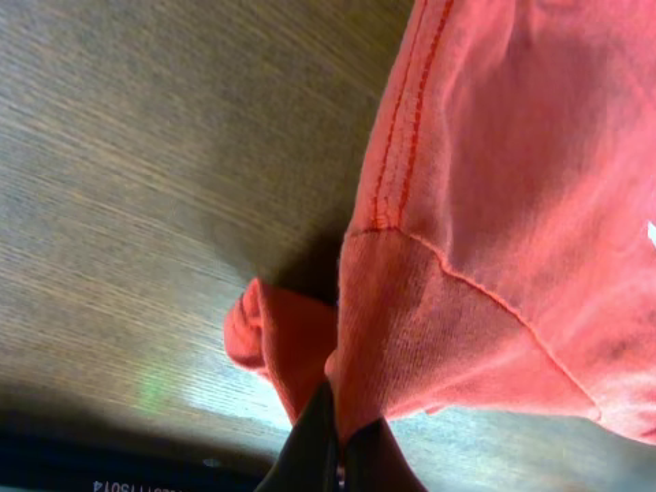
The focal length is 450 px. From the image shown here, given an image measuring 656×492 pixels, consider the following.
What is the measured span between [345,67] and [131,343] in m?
0.15

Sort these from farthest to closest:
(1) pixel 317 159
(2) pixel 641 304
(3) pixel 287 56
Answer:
1. (2) pixel 641 304
2. (1) pixel 317 159
3. (3) pixel 287 56

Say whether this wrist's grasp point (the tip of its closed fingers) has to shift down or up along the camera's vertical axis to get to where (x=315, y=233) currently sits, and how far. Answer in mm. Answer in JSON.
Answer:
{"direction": "up", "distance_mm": 39}

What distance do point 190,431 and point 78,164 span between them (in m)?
0.15

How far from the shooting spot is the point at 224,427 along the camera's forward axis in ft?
0.79

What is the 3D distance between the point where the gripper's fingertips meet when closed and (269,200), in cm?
10.1

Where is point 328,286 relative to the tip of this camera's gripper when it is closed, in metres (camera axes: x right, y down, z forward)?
(-0.003, -0.015, 0.110)

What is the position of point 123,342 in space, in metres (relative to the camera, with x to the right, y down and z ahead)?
(-0.091, 0.043, 0.200)

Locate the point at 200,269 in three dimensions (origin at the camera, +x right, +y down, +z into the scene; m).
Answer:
(-0.053, 0.010, 0.188)

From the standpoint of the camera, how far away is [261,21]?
145mm

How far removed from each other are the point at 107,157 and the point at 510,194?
0.15 m

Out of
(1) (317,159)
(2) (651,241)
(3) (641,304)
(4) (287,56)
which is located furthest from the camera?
(3) (641,304)

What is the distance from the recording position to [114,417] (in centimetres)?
22.2

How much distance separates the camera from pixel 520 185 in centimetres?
17.8

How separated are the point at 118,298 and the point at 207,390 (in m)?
0.07

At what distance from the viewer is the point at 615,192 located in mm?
194

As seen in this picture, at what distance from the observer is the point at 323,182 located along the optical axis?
178 mm

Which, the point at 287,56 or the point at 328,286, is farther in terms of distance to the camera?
the point at 328,286

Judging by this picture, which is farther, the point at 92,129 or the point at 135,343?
the point at 135,343

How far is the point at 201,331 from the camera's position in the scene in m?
0.20

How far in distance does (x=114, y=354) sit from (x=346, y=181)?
0.426 feet

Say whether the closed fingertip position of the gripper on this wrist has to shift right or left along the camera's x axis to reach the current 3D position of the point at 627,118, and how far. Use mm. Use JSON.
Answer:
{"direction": "right", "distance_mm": 123}

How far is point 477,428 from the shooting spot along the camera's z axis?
290mm

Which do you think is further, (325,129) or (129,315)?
(129,315)

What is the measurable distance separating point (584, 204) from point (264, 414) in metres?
0.19

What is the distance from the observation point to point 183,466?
9.71 inches

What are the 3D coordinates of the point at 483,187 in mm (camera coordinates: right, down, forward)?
(61, -23, 173)
